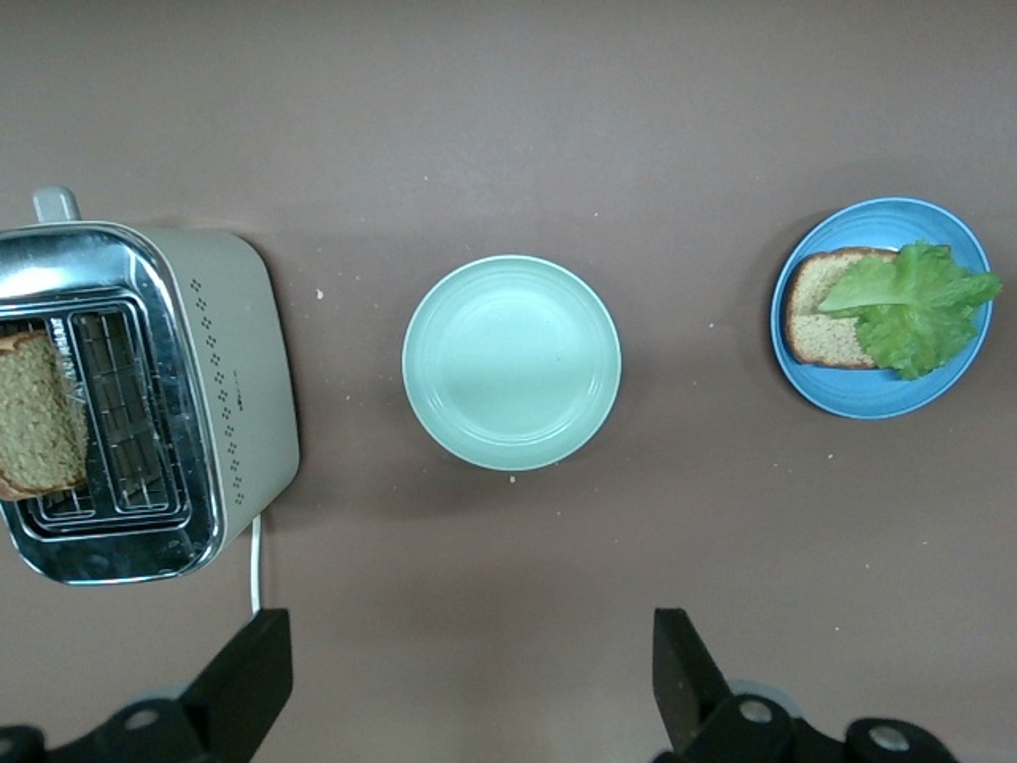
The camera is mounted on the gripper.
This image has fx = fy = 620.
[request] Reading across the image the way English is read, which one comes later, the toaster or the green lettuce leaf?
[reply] the green lettuce leaf
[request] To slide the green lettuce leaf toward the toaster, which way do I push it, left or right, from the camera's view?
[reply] left
